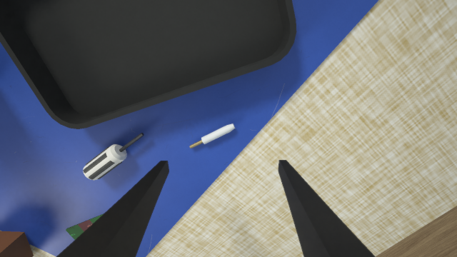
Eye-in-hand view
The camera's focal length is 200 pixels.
**Question:** What is the distance that the fingertips are from the screwdriver at (x=107, y=160)?
(A) 140.0 cm (B) 14.6 cm (C) 31.1 cm (D) 65.9 cm
**Answer:** B

**Question:** What is the distance that the fingertips are from the spot at pixel (x=83, y=59)?
(A) 18.2 cm (B) 162.8 cm (C) 37.8 cm (D) 78.5 cm
**Answer:** A

**Question:** What is the distance that the fingertips are from the tray at (x=137, y=50)?
(A) 14.6 cm (B) 21.2 cm
**Answer:** A

**Question:** What is the distance that the fingertips are from the plug at (x=214, y=135)?
(A) 7.3 cm (B) 3.9 cm (C) 13.5 cm (D) 2.1 cm
**Answer:** A

**Question:** What is the distance that the fingertips are from the spot at pixel (x=11, y=195)?
(A) 14.2 cm (B) 6.4 cm (C) 31.1 cm
**Answer:** C

